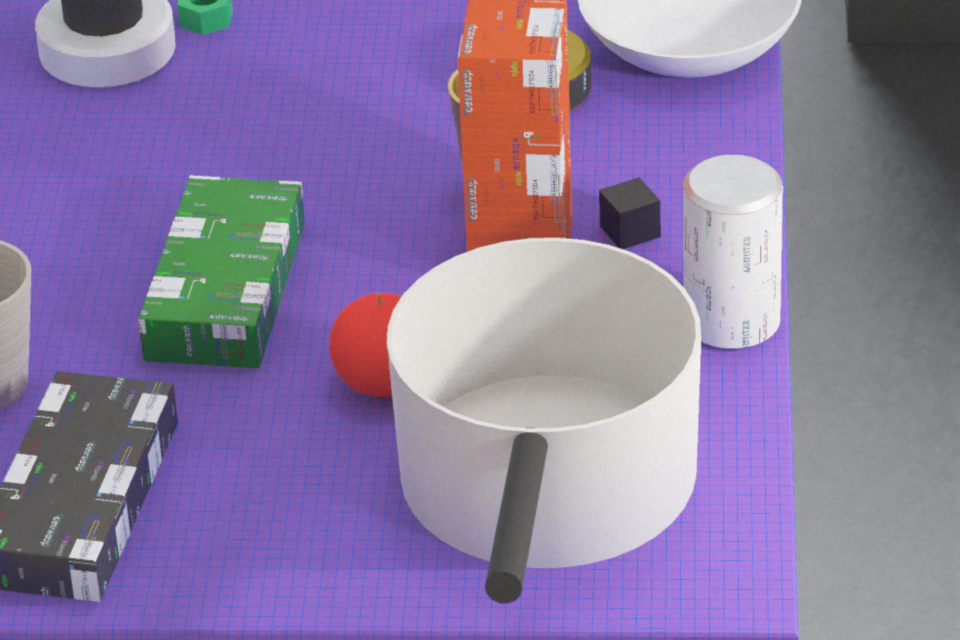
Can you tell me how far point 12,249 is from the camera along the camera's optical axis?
8.079ft

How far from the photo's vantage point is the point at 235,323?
97.66 inches

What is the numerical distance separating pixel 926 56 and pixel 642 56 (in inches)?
63.66

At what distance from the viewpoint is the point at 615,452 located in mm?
2281

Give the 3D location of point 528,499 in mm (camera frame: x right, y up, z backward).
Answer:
(29, -107, -2189)

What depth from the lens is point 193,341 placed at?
2495mm

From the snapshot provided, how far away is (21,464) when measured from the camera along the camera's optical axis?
7.793ft

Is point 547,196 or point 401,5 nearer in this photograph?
point 547,196

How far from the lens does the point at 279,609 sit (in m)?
2.309

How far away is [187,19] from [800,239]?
1314mm

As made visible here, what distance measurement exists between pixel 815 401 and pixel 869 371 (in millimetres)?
76

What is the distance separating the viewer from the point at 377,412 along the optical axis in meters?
2.460

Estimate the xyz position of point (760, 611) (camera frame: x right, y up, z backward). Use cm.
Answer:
(17.5, -18.2, -229.1)

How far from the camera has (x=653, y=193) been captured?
2590 millimetres

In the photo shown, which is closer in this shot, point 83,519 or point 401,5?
point 83,519

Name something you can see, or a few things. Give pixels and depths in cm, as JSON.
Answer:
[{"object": "pot", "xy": [541, 370], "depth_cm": 247.6}]

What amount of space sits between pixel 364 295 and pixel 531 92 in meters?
0.205

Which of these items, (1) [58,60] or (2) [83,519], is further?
(1) [58,60]
